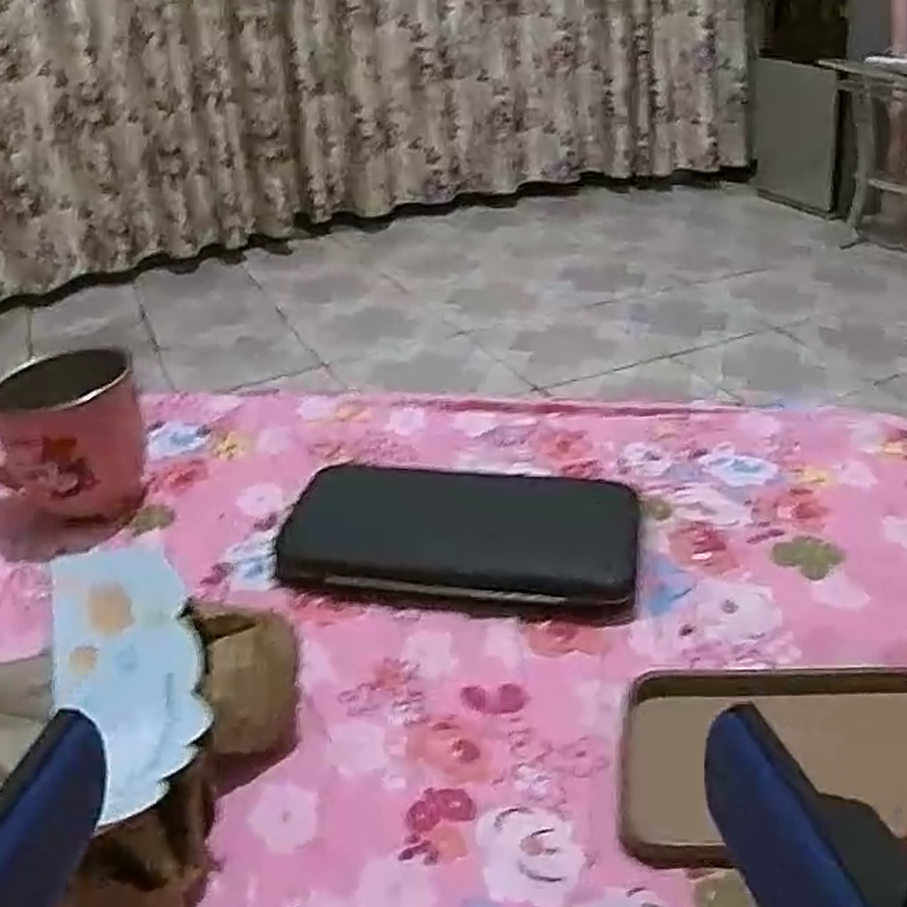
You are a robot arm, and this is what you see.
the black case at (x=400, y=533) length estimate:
6.0 inches
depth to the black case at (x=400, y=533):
14.2 inches
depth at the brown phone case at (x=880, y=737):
9.8 inches
